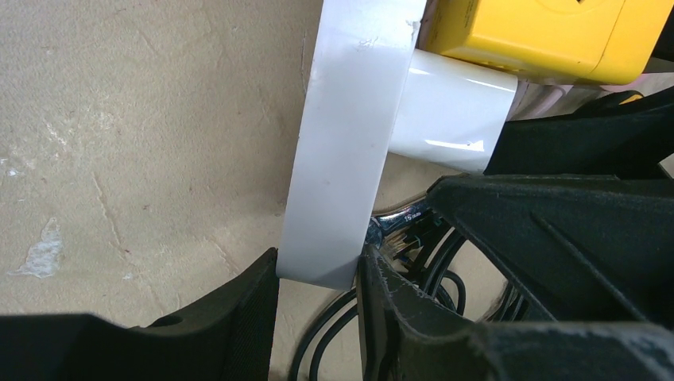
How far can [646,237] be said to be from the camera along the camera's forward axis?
0.101 m

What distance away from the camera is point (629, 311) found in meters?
0.105

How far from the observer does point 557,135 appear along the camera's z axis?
0.507 ft

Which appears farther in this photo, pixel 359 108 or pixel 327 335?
pixel 327 335

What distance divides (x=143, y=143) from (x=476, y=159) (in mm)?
142

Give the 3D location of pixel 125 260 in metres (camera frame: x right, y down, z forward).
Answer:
(-0.105, 0.033, 0.164)

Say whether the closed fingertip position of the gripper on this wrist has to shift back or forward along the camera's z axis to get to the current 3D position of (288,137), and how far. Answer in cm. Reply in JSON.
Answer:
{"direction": "forward", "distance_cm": 2.9}

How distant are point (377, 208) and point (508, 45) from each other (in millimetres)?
128

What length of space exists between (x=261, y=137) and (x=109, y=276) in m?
0.100

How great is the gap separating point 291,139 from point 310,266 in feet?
0.248

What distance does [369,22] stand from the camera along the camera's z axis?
104mm

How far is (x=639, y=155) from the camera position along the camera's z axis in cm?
14.6

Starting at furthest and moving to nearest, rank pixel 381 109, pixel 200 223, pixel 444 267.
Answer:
pixel 444 267
pixel 200 223
pixel 381 109

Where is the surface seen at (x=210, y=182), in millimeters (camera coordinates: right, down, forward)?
(-65, -5, 169)

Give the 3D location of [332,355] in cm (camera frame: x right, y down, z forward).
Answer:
(-0.7, 11.5, 24.1)

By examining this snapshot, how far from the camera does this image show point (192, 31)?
14.5 cm

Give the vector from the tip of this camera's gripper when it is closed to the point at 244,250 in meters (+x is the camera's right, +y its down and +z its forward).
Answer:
(-0.046, 0.007, 0.040)

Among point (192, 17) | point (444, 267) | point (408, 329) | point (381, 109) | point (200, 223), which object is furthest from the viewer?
point (444, 267)

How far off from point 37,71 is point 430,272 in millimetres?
212

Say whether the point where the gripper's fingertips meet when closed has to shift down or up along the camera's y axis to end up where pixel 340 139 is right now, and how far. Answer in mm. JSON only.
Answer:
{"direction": "up", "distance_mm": 43}

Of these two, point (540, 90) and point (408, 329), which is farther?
point (540, 90)

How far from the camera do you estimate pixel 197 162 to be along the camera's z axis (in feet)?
0.535

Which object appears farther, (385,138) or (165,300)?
(165,300)

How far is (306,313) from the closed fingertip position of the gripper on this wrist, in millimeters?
90

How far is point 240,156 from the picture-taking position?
0.560ft

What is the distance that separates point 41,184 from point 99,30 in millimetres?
68

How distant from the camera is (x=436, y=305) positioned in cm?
8.6
